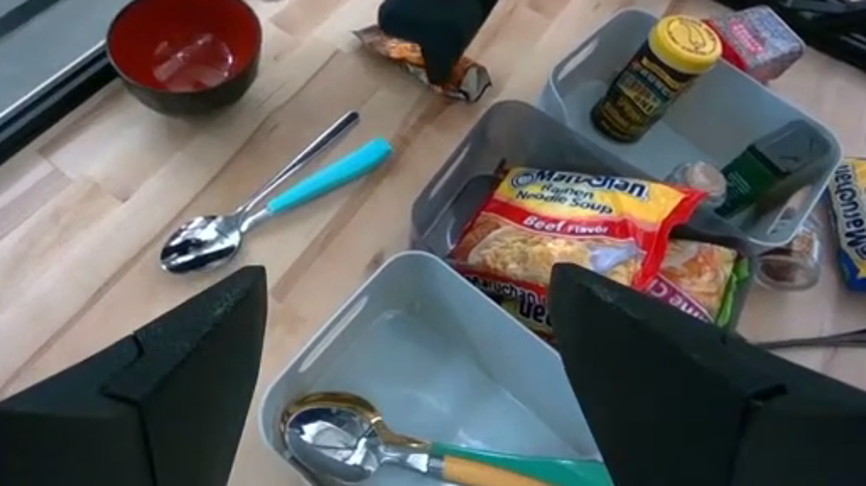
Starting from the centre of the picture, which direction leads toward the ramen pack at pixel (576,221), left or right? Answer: right
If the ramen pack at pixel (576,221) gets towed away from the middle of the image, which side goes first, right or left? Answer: right
